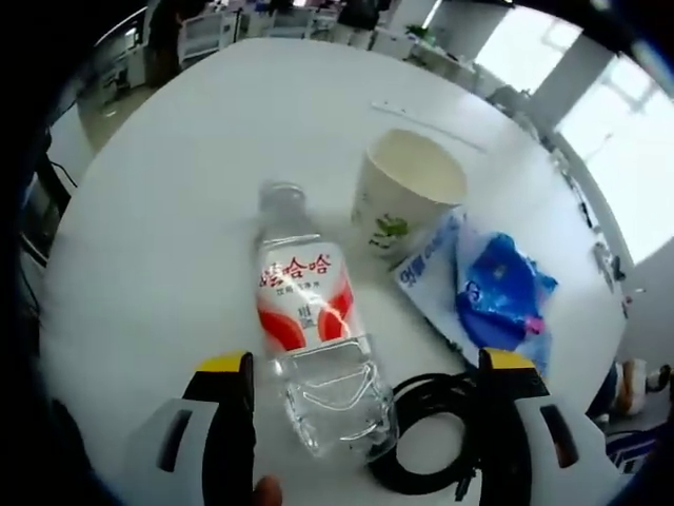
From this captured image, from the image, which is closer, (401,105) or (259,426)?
(259,426)

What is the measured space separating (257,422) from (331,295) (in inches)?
4.03

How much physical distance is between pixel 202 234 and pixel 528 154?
91.1 cm

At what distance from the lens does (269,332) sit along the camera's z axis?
0.09 m

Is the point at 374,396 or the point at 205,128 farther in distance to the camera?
the point at 205,128

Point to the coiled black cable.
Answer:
[421, 438]

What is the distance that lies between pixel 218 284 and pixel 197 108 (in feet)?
0.94

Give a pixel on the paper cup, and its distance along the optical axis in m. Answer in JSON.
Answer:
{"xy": [405, 195], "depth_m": 0.114}

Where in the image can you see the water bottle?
(309, 343)

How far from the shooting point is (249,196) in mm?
171

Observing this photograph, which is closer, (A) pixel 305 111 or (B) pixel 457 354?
(B) pixel 457 354

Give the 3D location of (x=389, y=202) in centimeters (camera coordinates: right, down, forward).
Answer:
(1.7, -3.3, 12.5)

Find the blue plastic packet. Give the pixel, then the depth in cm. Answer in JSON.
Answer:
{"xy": [484, 290], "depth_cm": 17.7}

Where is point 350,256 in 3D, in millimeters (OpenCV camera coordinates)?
(-7, -2, 176)

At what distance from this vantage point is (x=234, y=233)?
0.505 ft

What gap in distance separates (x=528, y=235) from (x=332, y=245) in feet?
1.12

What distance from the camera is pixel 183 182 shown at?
156mm

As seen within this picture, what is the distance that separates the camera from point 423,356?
15.7 centimetres

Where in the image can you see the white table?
(158, 212)

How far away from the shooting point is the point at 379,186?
0.390 ft

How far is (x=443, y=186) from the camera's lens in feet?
0.48

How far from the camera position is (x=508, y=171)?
37.7cm
